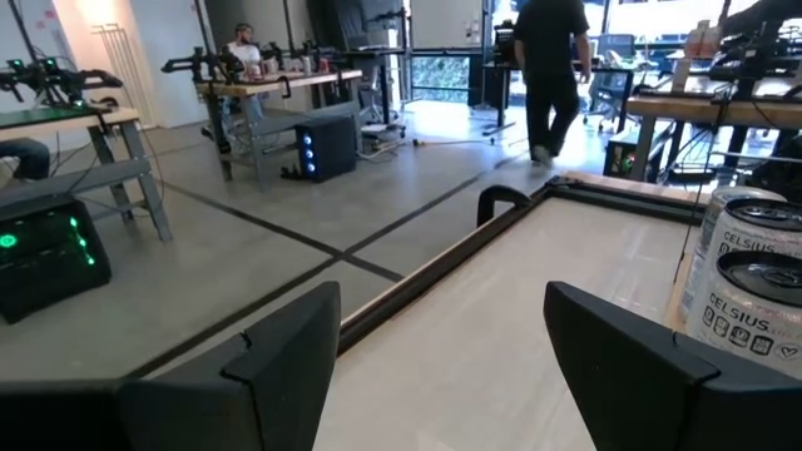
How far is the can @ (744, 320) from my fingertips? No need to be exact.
19 centimeters
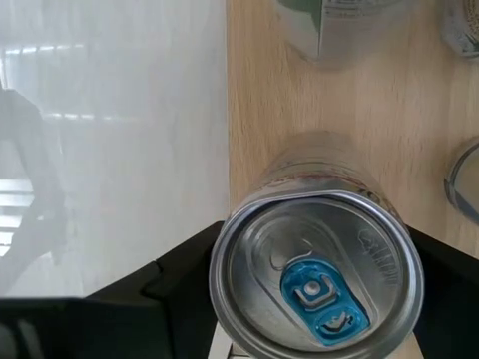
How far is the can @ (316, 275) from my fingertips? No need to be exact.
3 centimeters
